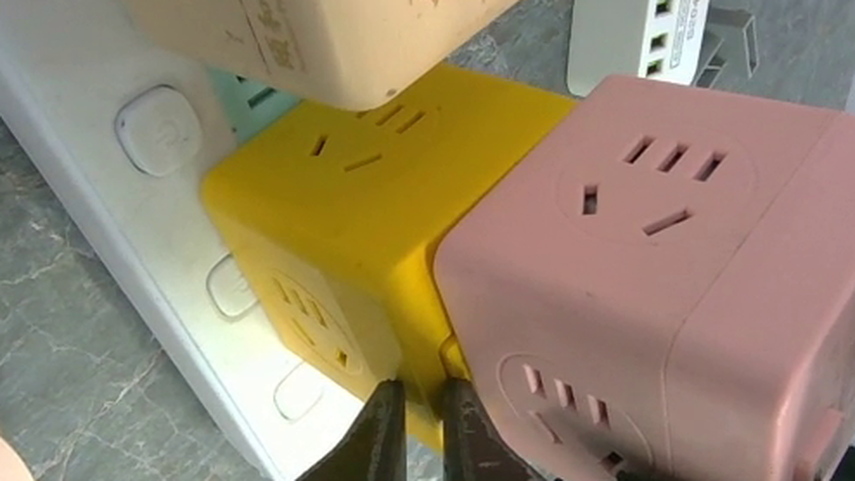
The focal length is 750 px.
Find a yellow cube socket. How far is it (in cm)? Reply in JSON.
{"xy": [352, 227], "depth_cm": 13.3}
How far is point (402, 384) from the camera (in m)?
0.136
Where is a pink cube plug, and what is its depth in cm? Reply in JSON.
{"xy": [707, 296], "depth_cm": 10.5}
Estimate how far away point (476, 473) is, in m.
0.093
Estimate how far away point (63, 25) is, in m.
0.126
